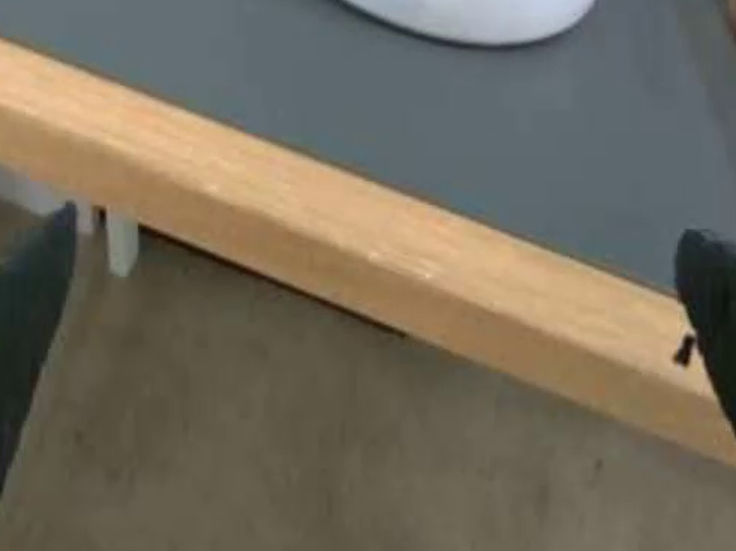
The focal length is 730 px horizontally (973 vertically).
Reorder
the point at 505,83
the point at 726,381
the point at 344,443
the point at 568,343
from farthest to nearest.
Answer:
the point at 344,443 → the point at 505,83 → the point at 568,343 → the point at 726,381

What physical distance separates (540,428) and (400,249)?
1.023 m

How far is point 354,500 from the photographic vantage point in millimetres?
1080

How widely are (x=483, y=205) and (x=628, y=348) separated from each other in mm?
63

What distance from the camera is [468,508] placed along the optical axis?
1108 millimetres

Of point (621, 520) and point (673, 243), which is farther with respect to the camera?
point (621, 520)

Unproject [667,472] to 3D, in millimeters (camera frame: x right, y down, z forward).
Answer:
(487, 241, 1240)

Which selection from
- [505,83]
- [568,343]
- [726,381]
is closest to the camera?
[726,381]

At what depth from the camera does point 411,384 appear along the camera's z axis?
1214 millimetres

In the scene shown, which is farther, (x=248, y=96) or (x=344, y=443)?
(x=344, y=443)

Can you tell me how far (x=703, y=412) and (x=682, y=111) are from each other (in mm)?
127

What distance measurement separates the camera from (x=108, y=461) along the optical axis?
1040 millimetres

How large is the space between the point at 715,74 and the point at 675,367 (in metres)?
0.159

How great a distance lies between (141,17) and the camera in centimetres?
28.8

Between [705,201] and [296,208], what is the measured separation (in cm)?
16.9

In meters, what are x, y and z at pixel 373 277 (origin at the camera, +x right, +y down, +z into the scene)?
(0.001, 0.000, 0.253)

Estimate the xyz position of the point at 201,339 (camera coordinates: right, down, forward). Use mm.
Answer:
(-274, 77, 1178)

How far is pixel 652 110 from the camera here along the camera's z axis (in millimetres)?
332

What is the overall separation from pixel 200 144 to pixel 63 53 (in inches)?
2.41

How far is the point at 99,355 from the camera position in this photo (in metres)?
1.126

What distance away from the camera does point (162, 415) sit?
1094 mm

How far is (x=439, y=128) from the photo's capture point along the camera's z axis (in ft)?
0.966

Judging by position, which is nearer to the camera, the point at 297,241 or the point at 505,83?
the point at 297,241
